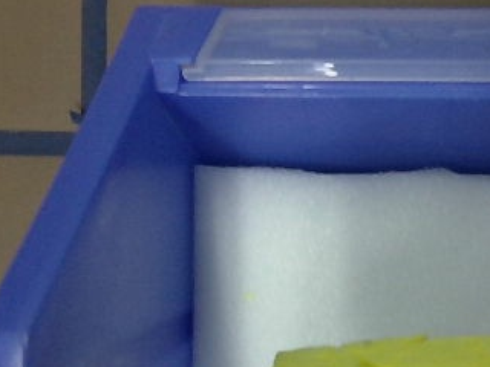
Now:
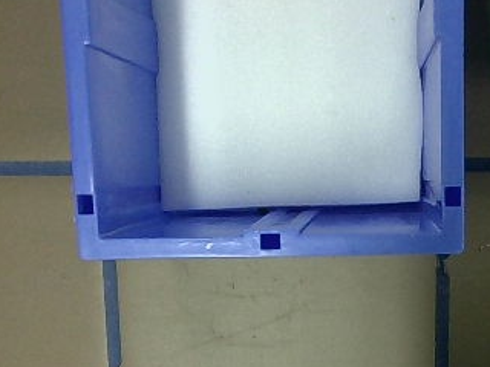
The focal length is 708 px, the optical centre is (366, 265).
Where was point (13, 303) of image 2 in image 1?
out of view
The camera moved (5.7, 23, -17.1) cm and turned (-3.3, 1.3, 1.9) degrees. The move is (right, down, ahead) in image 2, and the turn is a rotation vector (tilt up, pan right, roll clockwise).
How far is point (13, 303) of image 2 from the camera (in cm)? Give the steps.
Match in image 1: out of view, so can't triangulate
Depth by eye ≈ 51.6 cm
